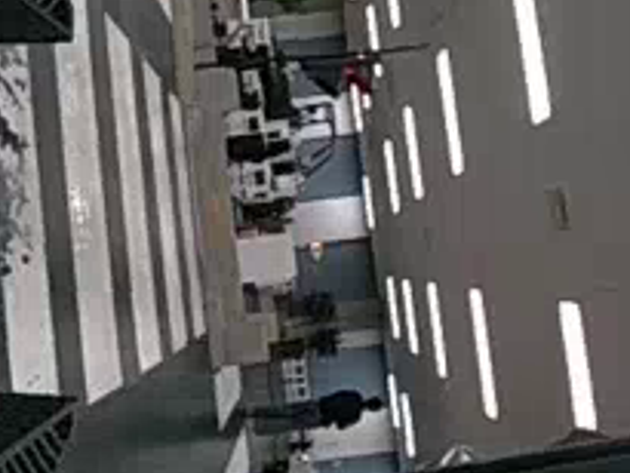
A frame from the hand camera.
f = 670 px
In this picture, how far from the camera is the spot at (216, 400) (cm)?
Its depth is about 672.6 cm.
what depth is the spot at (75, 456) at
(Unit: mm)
About 2899 mm from the camera.
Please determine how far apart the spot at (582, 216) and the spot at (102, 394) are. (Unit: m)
roughly 2.823 m
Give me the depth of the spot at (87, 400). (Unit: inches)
Looks like 122.9 in.
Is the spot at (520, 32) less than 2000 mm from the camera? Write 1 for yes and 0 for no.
0
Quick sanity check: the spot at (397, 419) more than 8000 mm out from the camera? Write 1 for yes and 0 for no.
1
